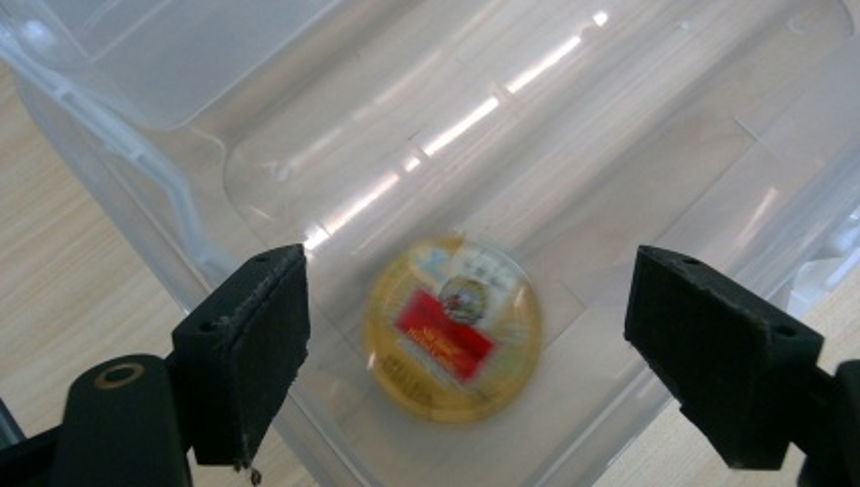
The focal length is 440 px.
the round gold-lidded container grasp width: 0.072 meters
